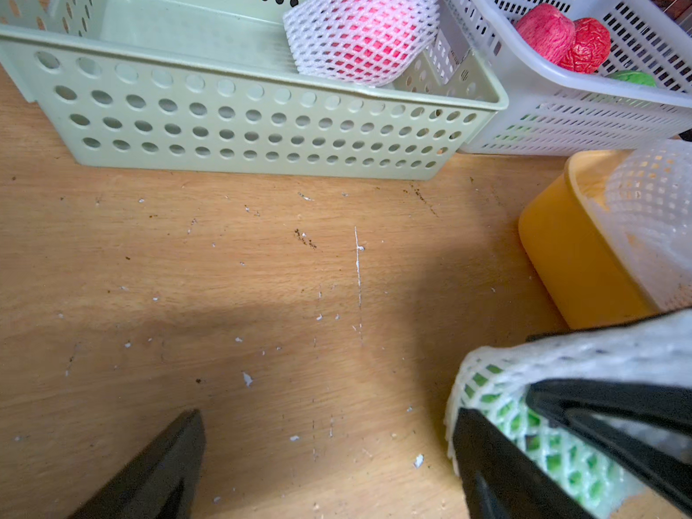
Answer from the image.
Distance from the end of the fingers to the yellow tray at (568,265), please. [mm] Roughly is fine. 233
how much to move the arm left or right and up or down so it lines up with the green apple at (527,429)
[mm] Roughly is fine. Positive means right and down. 96, 43
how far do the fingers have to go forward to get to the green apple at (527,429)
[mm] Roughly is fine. 29
